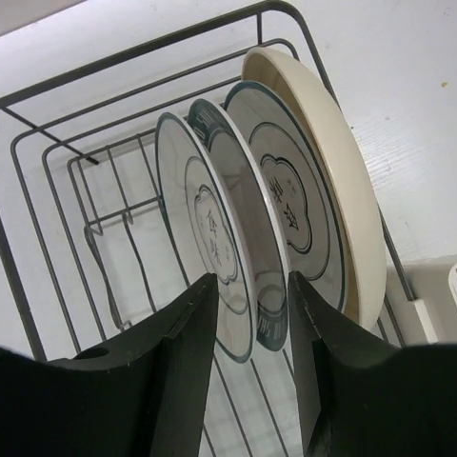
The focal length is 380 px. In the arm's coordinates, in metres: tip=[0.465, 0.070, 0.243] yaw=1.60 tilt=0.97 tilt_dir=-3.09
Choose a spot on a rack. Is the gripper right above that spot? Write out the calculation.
Rack: pixel (102, 159)
Going straight down, the gripper lands at: (258, 277)
Gap right in the image: about -0.161 m
Gap up in the image: about 0.112 m
Image right, in the arm's axes = (cos(yaw), sin(yaw)) = (cos(1.60), sin(1.60)) = (-0.029, 1.000)
Image up, in the arm's axes = (-sin(yaw), cos(yaw)) = (-1.000, -0.029)
Move = gap right * image right + gap up * image up = -0.161 * (-0.029, 1.000) + 0.112 * (-1.000, -0.029) = (-0.107, -0.164) m
New position = tip + move = (0.465, 0.070) + (-0.107, -0.164) = (0.358, -0.094) m
Distance to move = sqrt((-0.107)^2 + (-0.164)^2) = 0.196 m
Lined up (within 0.02 m)? 0.196 >= 0.02, so no
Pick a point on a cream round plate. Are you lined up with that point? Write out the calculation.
Cream round plate: pixel (268, 67)
Going straight down, the gripper lands at: (258, 277)
Gap right in the image: about 0.006 m
Gap up in the image: about 0.113 m
Image right, in the arm's axes = (cos(yaw), sin(yaw)) = (cos(1.60), sin(1.60)) = (-0.029, 1.000)
Image up, in the arm's axes = (-sin(yaw), cos(yaw)) = (-1.000, -0.029)
Move = gap right * image right + gap up * image up = 0.006 * (-0.029, 1.000) + 0.113 * (-1.000, -0.029) = (-0.113, 0.003) m
New position = tip + move = (0.465, 0.070) + (-0.113, 0.003) = (0.352, 0.073) m
Distance to move = sqrt((-0.113)^2 + 0.003^2) = 0.113 m
Lined up (within 0.02 m)? 0.113 >= 0.02, so no
